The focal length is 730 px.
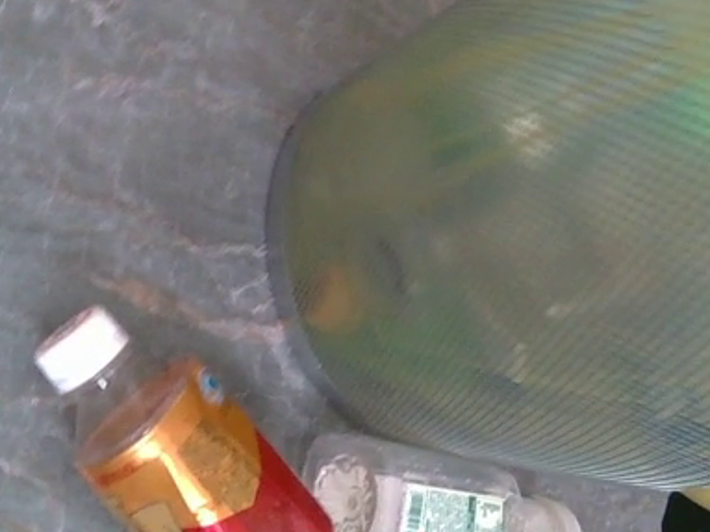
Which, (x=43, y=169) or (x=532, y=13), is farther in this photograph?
(x=43, y=169)

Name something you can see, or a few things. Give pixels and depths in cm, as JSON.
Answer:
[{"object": "red-orange bottle", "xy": [193, 490], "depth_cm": 24.8}]

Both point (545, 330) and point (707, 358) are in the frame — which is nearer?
point (707, 358)

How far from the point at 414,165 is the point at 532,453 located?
12.3cm

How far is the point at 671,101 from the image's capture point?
0.601 ft

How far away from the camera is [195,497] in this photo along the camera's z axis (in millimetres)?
249

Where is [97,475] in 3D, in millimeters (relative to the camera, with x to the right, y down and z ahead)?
(-89, 72, 246)

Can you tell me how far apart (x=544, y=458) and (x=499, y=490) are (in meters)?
0.07

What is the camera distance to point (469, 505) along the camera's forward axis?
0.33m

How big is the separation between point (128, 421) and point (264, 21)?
217 mm

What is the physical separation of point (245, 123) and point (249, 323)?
0.10 m

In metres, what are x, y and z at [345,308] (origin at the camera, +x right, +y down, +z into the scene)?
(-0.004, 0.018, 0.310)

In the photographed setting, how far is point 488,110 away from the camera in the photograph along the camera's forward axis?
245 millimetres

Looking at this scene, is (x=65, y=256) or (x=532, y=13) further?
(x=65, y=256)

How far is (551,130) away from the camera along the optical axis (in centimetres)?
22.1

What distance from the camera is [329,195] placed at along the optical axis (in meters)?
0.32

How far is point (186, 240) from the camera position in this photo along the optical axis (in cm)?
32.2

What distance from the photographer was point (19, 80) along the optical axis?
0.28 m
